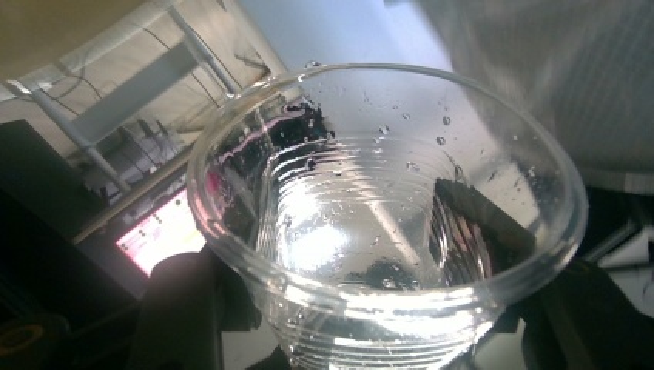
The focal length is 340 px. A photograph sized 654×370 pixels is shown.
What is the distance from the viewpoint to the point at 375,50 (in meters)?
1.68

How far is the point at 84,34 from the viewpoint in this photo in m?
0.11

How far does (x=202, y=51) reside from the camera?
1.73 m

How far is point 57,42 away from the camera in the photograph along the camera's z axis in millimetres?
104

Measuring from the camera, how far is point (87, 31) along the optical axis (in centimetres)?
10.7
